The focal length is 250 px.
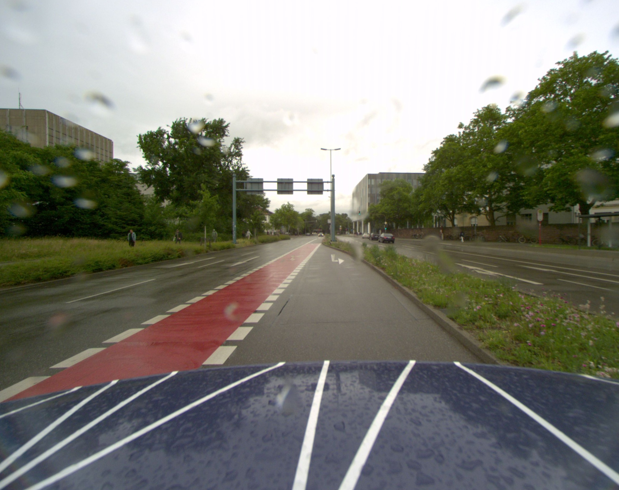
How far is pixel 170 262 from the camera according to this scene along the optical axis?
15.5 metres

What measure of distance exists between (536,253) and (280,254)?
19.0 m

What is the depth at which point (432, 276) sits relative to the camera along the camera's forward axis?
789 centimetres

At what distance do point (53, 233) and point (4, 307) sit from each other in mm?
24618

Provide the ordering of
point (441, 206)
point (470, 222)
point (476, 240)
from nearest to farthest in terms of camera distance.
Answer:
point (476, 240) < point (441, 206) < point (470, 222)

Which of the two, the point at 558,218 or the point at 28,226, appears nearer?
the point at 28,226

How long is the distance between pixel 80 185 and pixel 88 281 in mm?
23057

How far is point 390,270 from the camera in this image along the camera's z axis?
29.2ft

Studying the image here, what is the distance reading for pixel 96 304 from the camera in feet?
23.0

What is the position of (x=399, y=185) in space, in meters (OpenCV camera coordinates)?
(24.44, -16.10, 66.39)

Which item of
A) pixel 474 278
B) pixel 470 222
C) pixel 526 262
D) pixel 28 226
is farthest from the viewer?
pixel 470 222

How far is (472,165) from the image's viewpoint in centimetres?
2802

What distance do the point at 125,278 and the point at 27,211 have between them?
21.0 metres

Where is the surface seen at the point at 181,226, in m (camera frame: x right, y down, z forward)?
(-22.87, -3.43, 47.42)

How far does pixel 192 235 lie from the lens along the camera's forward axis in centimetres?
3299

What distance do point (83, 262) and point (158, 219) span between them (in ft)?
61.4

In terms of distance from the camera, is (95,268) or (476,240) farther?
(476,240)

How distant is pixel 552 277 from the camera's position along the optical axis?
8.67 meters

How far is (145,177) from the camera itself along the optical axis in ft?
110

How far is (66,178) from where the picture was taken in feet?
101

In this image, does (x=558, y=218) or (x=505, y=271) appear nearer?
(x=505, y=271)

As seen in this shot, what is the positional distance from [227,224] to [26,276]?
32.1m

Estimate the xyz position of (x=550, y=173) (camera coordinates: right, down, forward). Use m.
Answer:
(20.16, -5.91, 19.48)
